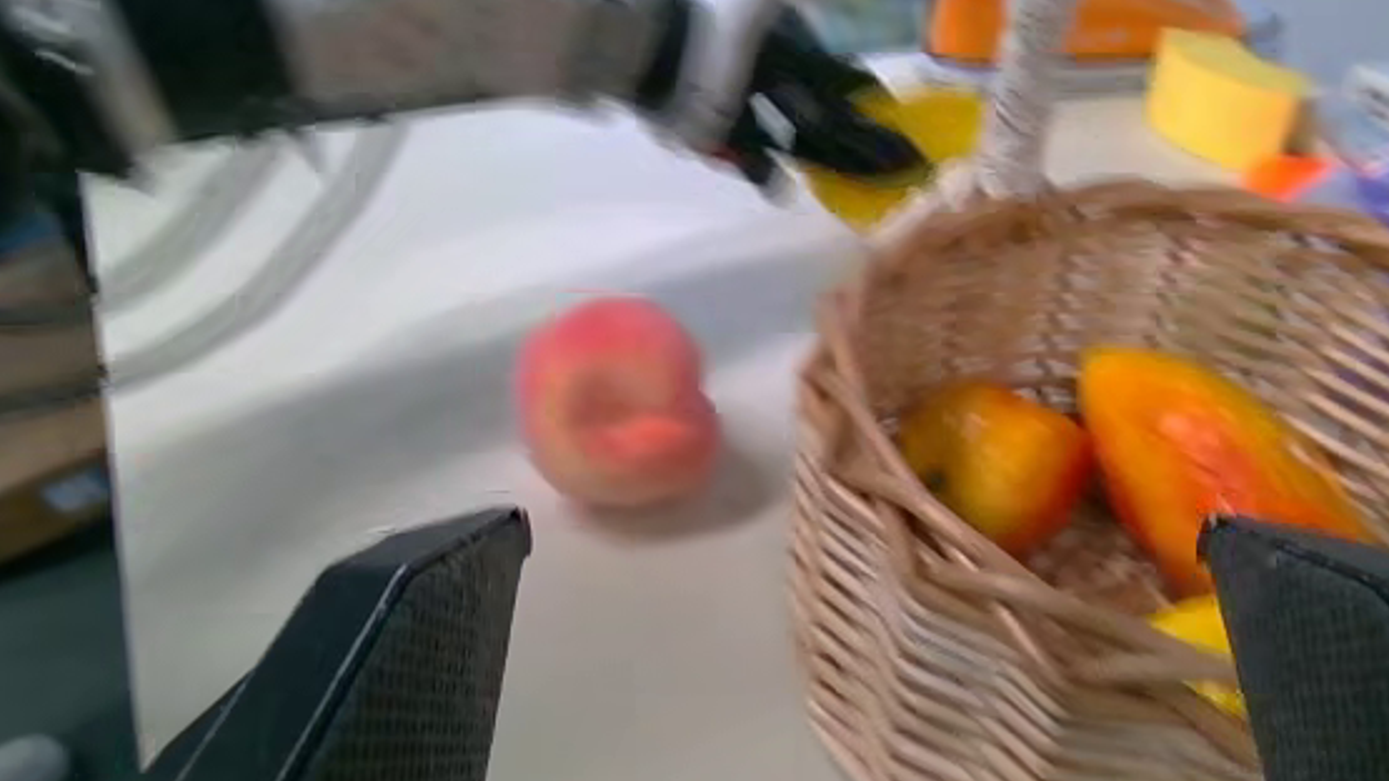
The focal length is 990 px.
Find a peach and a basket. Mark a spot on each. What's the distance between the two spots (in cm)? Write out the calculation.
Peach: pixel (616, 401), depth ≈ 29.5 cm
Basket: pixel (1072, 717), depth ≈ 17.3 cm
Difference in the image plane ≈ 12.0 cm
Depth difference = 29.5 - 17.3 = 12.2 cm
Total distance = √(difference in the image plane² + depth difference²) = √(12.0² + 12.2²) = 17.1 cm
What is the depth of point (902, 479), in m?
0.192
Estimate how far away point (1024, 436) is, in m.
0.289
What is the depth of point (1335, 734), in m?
0.078
